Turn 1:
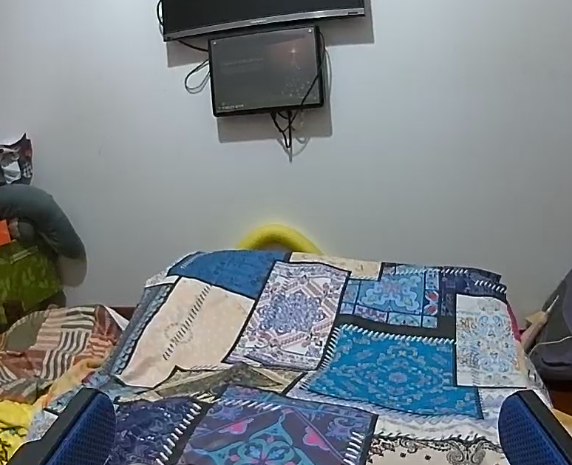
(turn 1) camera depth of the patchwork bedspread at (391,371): 0.710 meters.
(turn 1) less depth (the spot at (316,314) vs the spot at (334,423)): The spot at (334,423).
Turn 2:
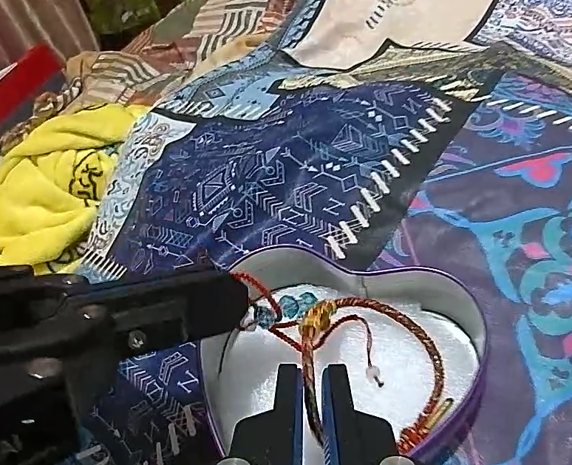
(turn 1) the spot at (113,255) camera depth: 1.848 meters.
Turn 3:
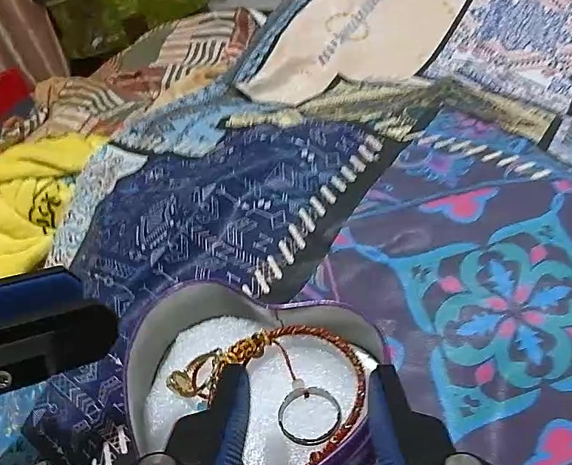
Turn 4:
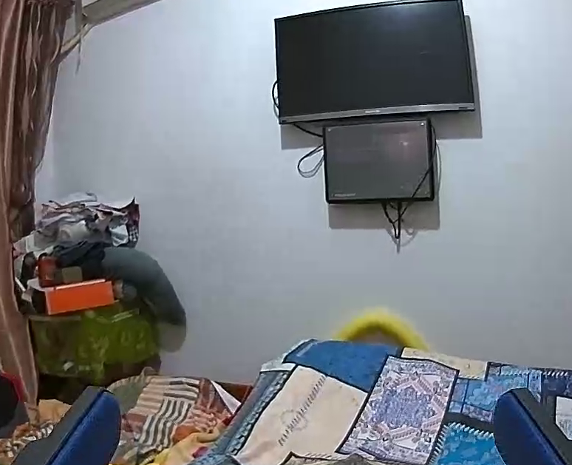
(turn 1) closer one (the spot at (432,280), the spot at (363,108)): The spot at (432,280).
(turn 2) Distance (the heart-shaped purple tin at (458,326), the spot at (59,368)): 0.121 meters.
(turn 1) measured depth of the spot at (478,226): 1.551 meters.
